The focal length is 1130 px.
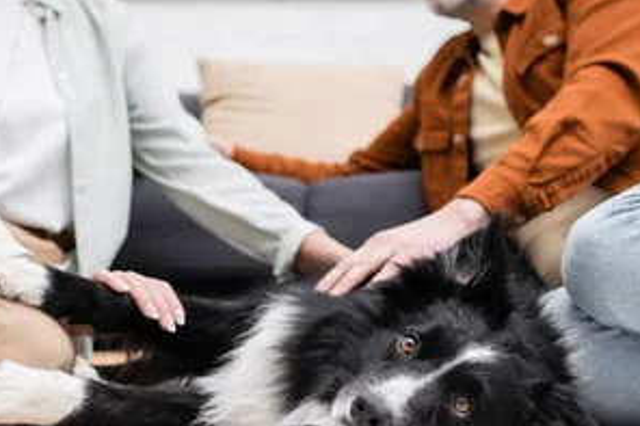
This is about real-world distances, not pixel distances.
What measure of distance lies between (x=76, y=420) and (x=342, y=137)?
1.68 meters

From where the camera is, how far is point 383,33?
4.81m

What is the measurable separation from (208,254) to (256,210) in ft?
1.50

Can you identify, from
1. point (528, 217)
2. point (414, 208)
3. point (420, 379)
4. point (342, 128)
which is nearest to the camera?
point (420, 379)

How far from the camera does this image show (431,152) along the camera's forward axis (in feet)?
7.34

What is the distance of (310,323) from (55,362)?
376 mm

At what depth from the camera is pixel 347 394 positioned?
1.36 m

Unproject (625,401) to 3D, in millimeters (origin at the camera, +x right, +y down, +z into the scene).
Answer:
(423, 260, 1560)

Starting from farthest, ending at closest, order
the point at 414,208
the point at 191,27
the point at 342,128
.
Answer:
the point at 191,27
the point at 342,128
the point at 414,208

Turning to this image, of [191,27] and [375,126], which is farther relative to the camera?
[191,27]

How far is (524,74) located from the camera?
1.99 meters

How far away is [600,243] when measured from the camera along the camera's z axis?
1441 millimetres

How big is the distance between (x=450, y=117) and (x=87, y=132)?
70 cm

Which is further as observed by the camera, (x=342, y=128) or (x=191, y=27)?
(x=191, y=27)

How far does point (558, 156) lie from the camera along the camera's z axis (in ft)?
5.65

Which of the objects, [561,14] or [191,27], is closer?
[561,14]

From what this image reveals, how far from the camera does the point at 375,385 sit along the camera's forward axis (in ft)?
4.35

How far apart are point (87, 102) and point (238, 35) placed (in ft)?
9.59

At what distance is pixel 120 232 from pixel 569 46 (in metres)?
0.85

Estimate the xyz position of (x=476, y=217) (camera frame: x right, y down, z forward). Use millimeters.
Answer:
(233, 6, 1672)

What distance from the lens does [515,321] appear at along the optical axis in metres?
1.46

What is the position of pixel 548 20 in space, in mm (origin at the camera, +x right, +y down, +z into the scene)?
(409, -345, 2008)

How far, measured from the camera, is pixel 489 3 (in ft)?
7.15
